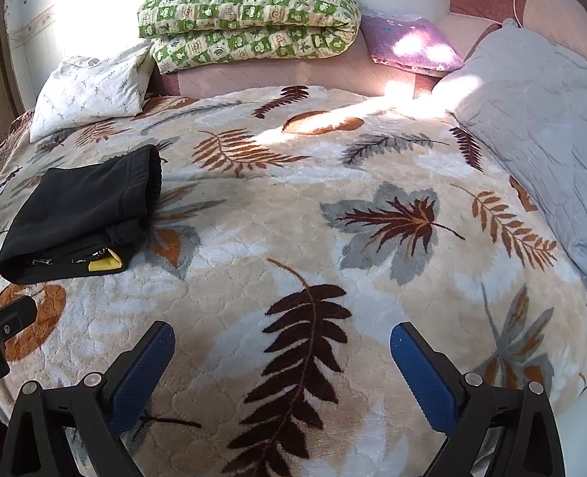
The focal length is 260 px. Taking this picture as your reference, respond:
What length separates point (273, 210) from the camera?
0.258m

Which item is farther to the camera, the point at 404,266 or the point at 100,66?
the point at 100,66

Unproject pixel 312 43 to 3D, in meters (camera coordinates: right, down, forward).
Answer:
(0.048, -0.430, 0.464)

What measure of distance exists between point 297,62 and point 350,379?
649 millimetres

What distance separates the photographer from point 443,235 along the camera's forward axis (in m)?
0.237

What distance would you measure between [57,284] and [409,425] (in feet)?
1.027

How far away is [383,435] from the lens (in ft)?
0.391

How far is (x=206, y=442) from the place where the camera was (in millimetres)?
114

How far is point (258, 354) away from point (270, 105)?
49.1cm

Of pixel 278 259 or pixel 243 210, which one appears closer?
pixel 278 259

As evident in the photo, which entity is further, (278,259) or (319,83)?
(319,83)

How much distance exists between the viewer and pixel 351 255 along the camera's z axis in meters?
0.217

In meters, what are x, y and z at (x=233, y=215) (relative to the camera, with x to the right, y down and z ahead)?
(-0.058, -0.022, 0.251)

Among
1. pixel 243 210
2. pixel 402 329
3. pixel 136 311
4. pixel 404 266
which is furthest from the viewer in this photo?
pixel 243 210

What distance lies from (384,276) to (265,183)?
166 mm

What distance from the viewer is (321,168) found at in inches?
12.30

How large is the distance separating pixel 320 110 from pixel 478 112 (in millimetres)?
346

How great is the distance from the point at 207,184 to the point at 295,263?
0.152 metres

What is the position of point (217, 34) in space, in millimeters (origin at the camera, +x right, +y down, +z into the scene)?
(-161, -458, 440)

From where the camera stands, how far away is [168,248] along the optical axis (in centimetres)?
21.7

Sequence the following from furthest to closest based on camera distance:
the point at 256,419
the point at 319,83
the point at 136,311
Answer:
the point at 319,83 → the point at 136,311 → the point at 256,419

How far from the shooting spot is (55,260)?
178mm

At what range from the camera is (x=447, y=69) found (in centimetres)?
48.3
